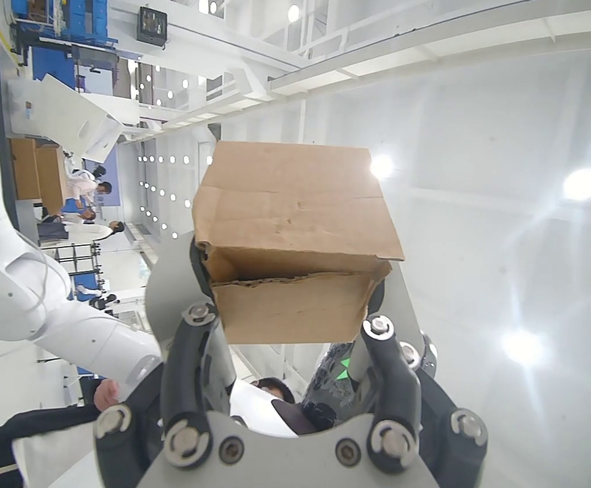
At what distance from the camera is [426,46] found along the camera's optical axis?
459.7cm

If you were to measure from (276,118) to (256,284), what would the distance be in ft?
27.57

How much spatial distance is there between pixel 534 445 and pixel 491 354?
5.127 feet

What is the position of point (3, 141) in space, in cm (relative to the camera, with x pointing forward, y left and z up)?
(79.8, 92.3, 32.6)

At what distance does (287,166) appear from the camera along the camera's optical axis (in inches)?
5.16

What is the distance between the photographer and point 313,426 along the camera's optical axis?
0.38 metres

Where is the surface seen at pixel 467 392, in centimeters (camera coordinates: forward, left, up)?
(481.0, -316.7, -272.1)

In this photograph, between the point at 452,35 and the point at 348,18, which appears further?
the point at 348,18

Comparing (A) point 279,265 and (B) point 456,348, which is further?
(B) point 456,348

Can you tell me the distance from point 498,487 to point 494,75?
7.01 meters

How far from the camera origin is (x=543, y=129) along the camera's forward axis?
12.863ft

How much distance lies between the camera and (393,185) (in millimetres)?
5849

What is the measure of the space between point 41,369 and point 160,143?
6581 millimetres

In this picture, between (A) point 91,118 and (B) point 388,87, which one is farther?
(B) point 388,87

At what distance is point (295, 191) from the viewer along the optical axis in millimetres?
119

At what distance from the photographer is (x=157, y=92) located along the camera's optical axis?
7470 mm

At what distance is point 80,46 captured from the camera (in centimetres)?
530.6
